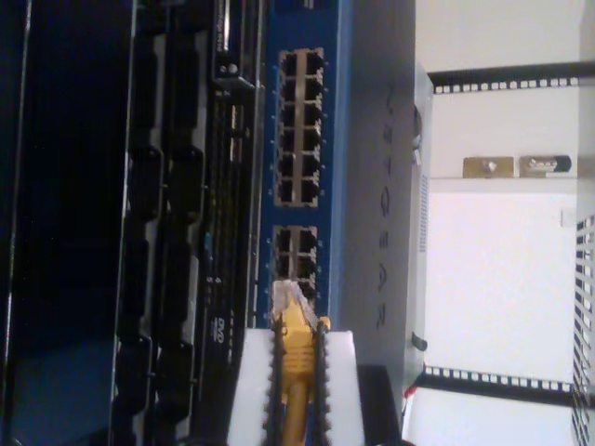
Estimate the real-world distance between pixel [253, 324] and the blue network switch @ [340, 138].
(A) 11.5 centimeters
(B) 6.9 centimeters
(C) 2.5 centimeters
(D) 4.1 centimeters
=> A
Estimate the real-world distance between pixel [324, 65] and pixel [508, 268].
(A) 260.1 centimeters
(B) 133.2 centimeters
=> B
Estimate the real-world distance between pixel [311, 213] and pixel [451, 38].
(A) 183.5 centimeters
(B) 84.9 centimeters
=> B
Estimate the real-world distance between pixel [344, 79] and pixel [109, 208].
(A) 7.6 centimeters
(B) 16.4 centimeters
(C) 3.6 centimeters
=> B
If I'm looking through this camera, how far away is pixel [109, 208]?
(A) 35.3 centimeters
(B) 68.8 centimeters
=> A
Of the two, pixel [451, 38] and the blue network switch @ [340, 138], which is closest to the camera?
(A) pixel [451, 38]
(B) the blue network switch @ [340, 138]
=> B
